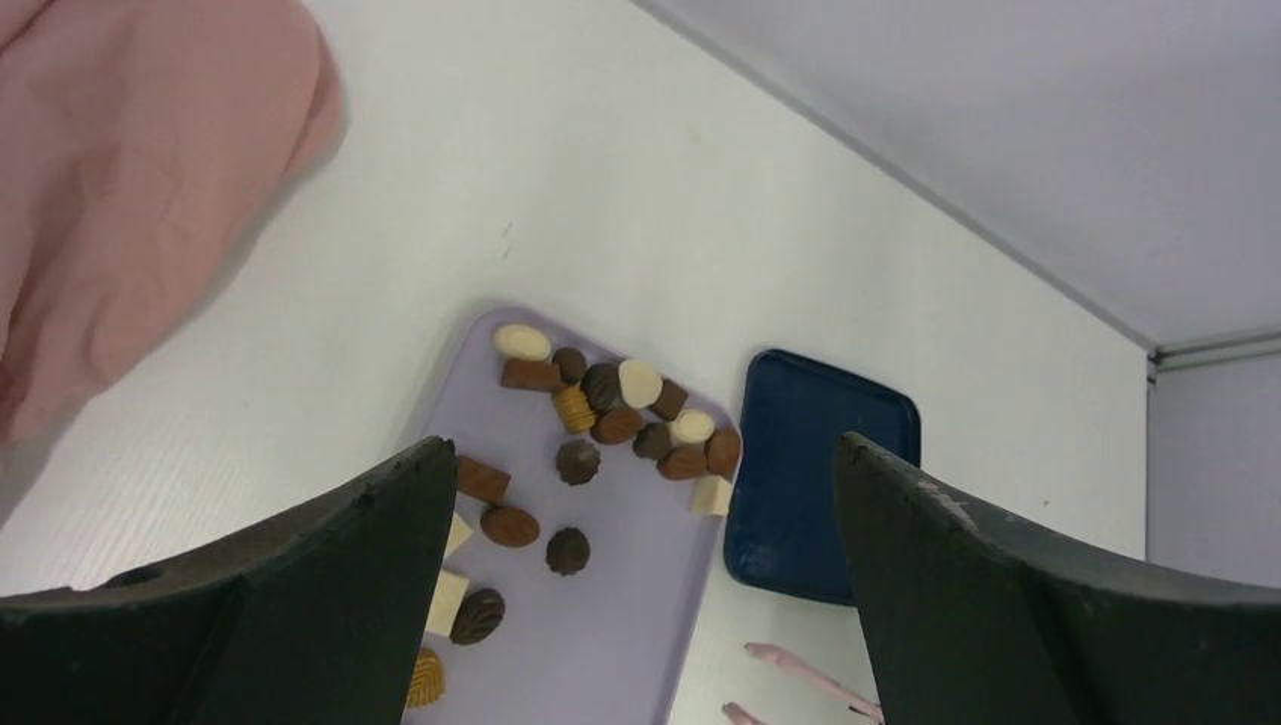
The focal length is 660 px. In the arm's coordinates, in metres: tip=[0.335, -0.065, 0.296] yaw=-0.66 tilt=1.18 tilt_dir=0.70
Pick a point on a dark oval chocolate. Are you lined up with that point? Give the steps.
Dark oval chocolate: pixel (482, 610)
Where the gripper would land if lowered straight down: (434, 499)
Error right in the picture ≈ 0.029 m
Error up in the picture ≈ -0.064 m
Picture right, in the arm's axes = (cos(yaw), sin(yaw)) = (cos(-0.66), sin(-0.66)) = (0.790, -0.613)
Picture up, in the arm's axes = (-sin(yaw), cos(yaw)) = (0.613, 0.790)
Move = error right * picture right + error up * picture up = 0.029 * (0.790, -0.613) + (-0.064) * (0.613, 0.790) = (-0.016, -0.068) m
New position = tip + move = (0.335, -0.065) + (-0.016, -0.068) = (0.319, -0.133) m
Length of the move = sqrt((-0.016)^2 + (-0.068)^2) = 0.070 m
Lined up (within 0.02 m)? 0.070 >= 0.02, so no
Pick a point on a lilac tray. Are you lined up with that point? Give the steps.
Lilac tray: pixel (576, 665)
Where the gripper would land if lowered straight down: (434, 499)
Error right in the picture ≈ 0.093 m
Error up in the picture ≈ -0.102 m
Picture right, in the arm's axes = (cos(yaw), sin(yaw)) = (cos(-0.66), sin(-0.66)) = (0.790, -0.613)
Picture up, in the arm's axes = (-sin(yaw), cos(yaw)) = (0.613, 0.790)
Move = error right * picture right + error up * picture up = 0.093 * (0.790, -0.613) + (-0.102) * (0.613, 0.790) = (0.011, -0.138) m
New position = tip + move = (0.335, -0.065) + (0.011, -0.138) = (0.346, -0.203) m
Length of the move = sqrt(0.011^2 + (-0.138)^2) = 0.138 m
Lined up (within 0.02 m)? 0.138 >= 0.02, so no
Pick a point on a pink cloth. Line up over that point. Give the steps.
Pink cloth: pixel (171, 97)
Where the gripper would land if lowered straight down: (434, 499)
Error right in the picture ≈ -0.152 m
Error up in the picture ≈ 0.194 m
Picture right, in the arm's axes = (cos(yaw), sin(yaw)) = (cos(-0.66), sin(-0.66)) = (0.790, -0.613)
Picture up, in the arm's axes = (-sin(yaw), cos(yaw)) = (0.613, 0.790)
Move = error right * picture right + error up * picture up = -0.152 * (0.790, -0.613) + 0.194 * (0.613, 0.790) = (-0.001, 0.246) m
New position = tip + move = (0.335, -0.065) + (-0.001, 0.246) = (0.334, 0.181) m
Length of the move = sqrt((-0.001)^2 + 0.246^2) = 0.246 m
Lined up before the move (within 0.02 m)? 0.246 >= 0.02, so no
